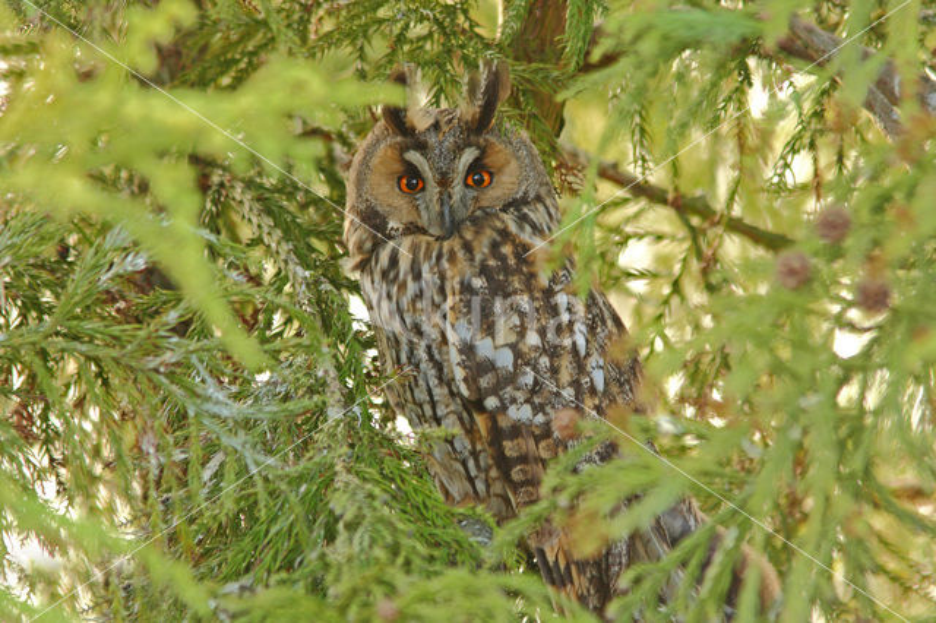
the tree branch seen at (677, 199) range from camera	29 inches
